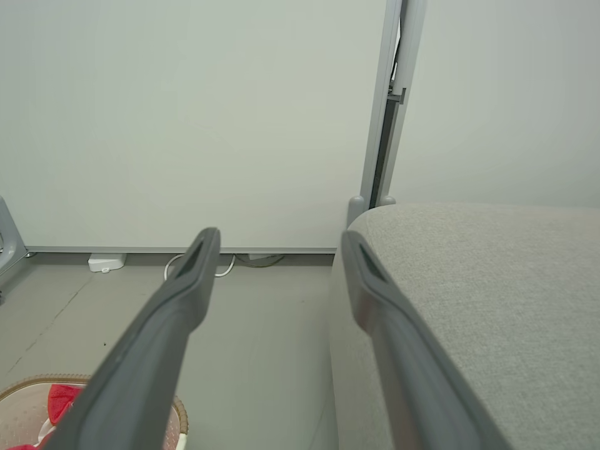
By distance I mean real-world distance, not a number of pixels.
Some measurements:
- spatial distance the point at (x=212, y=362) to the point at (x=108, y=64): 26.1 inches
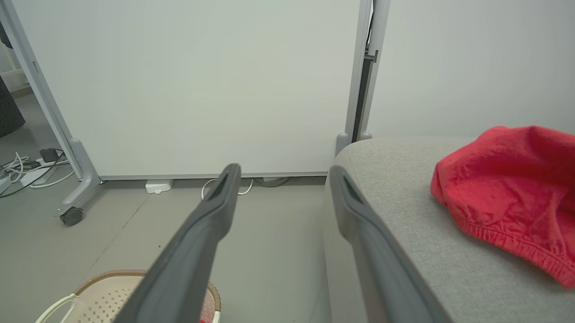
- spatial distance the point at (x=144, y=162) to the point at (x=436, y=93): 40.5 inches
